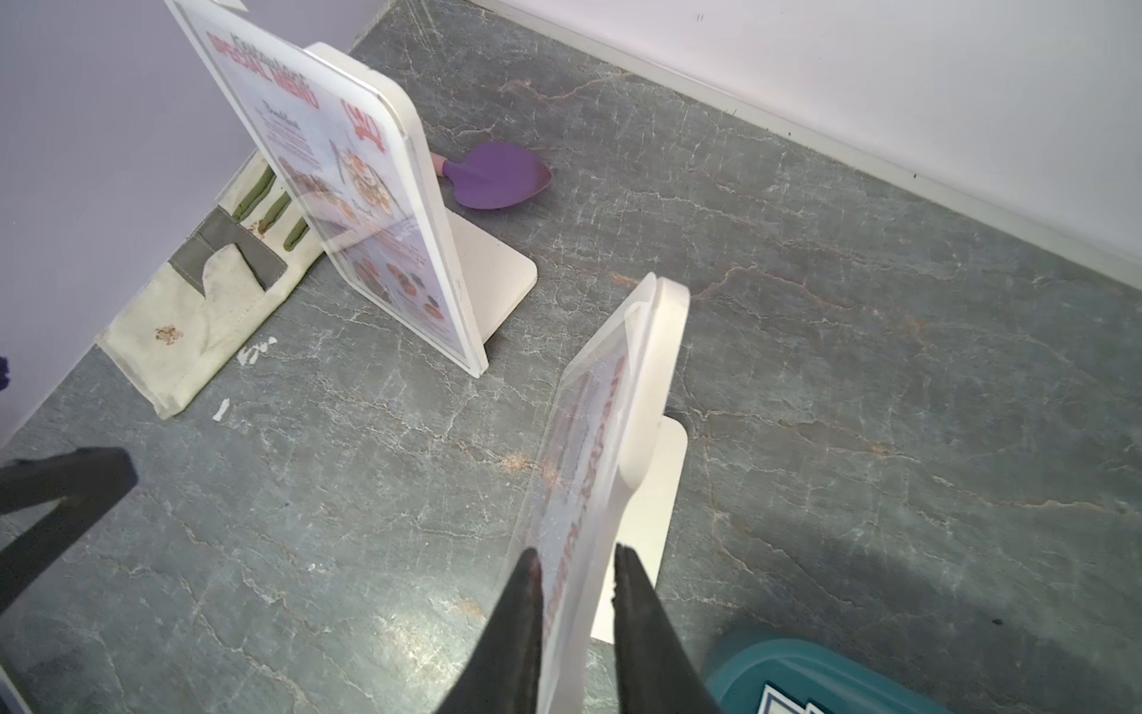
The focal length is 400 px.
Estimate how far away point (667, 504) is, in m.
0.294
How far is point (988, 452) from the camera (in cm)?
28.6
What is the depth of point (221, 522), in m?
0.326
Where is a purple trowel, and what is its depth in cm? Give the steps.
Pixel: (502, 175)
Opposite edges: (452, 183), (546, 165)
Apparent size = sqrt((546 - 452)**2 + (183 - 165)**2) = 96 px
Physical size ~ 9.5 cm
Depth = focal length * physical size / apparent size = 400 * 9.5 / 96 = 39.6 cm
